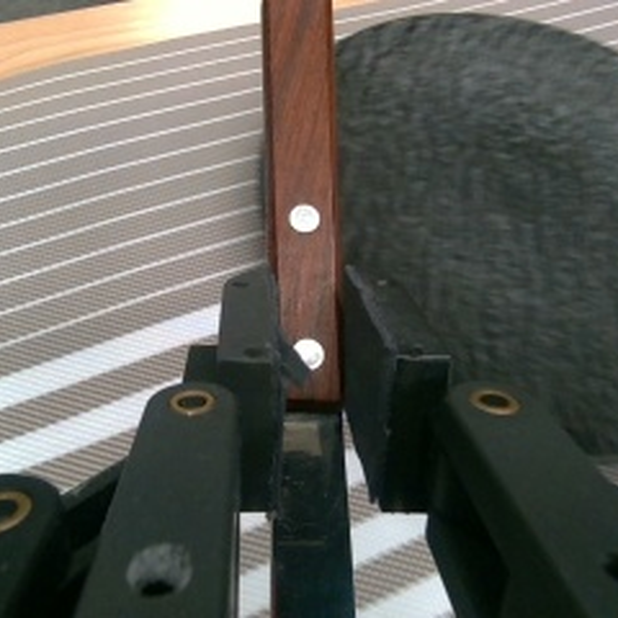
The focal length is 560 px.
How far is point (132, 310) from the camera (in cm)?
21.0
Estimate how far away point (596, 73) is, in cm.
25.4
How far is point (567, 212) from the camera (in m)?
0.230
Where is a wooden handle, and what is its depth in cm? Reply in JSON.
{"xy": [299, 60], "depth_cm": 11.2}
